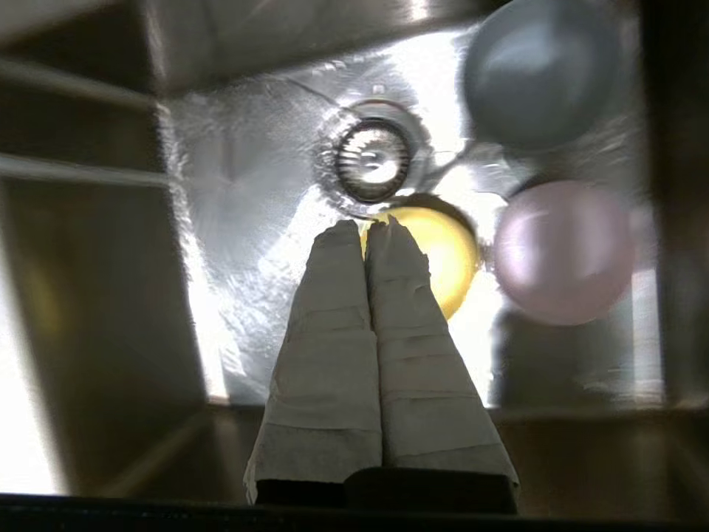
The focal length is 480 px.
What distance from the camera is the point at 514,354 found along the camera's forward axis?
1.569ft

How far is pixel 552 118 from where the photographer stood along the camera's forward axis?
41.3 cm

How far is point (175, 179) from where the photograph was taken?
52.8cm

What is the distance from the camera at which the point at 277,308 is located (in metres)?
0.534

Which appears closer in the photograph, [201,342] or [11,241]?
[11,241]

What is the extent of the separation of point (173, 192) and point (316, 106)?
0.638 feet

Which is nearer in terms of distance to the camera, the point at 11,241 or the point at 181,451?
the point at 11,241

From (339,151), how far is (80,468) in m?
0.378

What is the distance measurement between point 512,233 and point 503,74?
13.6 cm

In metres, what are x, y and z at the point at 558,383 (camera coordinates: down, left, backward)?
(0.113, -0.195, -0.472)

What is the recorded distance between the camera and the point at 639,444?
0.429 m

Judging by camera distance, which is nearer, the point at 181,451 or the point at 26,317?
the point at 26,317

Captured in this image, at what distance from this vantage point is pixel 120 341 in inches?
17.61

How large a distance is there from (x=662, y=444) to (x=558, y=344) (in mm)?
112

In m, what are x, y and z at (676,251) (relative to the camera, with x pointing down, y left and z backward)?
(-0.011, -0.255, -0.397)

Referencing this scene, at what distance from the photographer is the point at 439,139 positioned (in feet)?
1.484

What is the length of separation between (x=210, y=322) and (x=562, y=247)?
383 millimetres

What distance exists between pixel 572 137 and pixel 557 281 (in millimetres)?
124

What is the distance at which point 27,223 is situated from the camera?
36.8cm

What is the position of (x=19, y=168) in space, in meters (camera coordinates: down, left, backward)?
(-0.080, 0.274, -0.363)

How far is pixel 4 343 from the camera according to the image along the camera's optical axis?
1.156 feet
